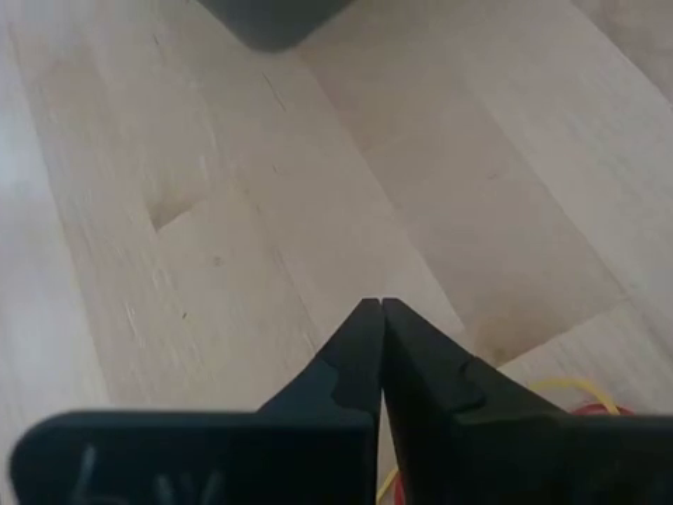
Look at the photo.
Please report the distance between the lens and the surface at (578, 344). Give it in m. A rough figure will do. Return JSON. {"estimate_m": 0.14}
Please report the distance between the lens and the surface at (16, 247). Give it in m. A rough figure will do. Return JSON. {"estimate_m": 0.23}
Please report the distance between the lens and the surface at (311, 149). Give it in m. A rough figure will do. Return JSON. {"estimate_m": 0.18}
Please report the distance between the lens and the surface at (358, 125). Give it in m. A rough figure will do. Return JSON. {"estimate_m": 0.18}
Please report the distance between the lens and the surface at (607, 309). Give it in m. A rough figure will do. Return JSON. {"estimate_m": 0.14}
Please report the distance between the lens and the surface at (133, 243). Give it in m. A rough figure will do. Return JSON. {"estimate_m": 0.20}
